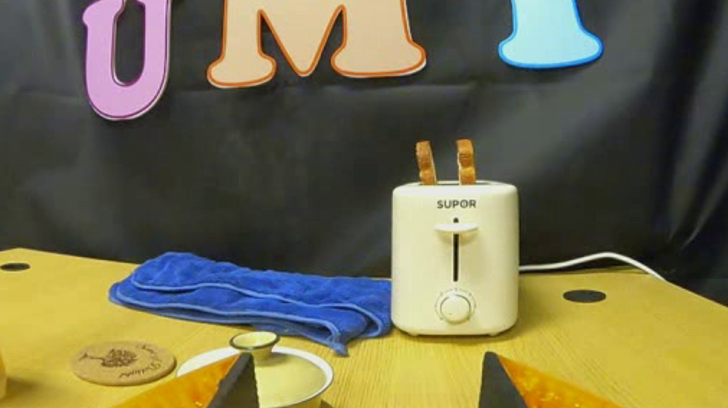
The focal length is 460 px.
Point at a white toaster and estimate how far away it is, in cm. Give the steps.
Location: (451, 219)
Opposite edges: (392, 258), (518, 258)
Span in pixels = 518 - 392 = 126 px
Physical span ≈ 13.1 cm
Depth = focal length * physical span / span in pixels = 460 * 13.1 / 126 = 47.8 cm
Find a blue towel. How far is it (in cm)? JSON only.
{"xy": [187, 286], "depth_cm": 53.3}
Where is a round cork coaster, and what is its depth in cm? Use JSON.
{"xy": [111, 362], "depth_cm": 33.5}
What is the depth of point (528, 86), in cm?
79.8
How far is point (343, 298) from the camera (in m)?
0.521
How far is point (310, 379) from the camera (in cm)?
23.6
